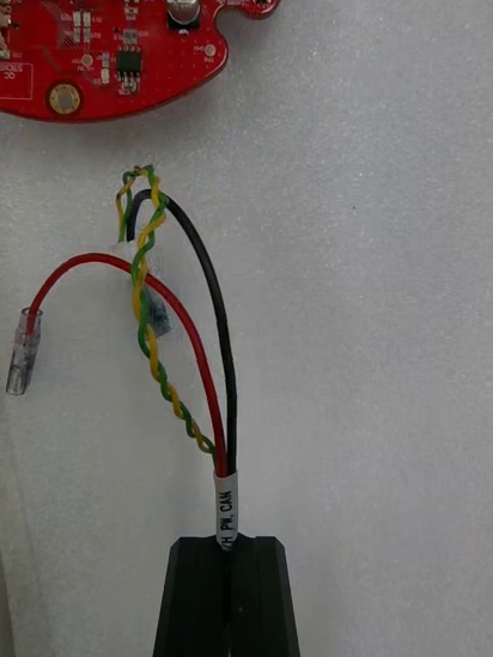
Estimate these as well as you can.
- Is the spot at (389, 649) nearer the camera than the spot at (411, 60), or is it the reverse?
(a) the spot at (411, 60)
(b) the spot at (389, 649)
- a
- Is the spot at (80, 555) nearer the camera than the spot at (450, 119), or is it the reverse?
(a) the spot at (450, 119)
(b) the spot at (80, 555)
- a
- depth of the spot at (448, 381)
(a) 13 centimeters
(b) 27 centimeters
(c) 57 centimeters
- a
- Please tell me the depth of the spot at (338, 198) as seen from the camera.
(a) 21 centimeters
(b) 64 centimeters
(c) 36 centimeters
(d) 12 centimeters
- d
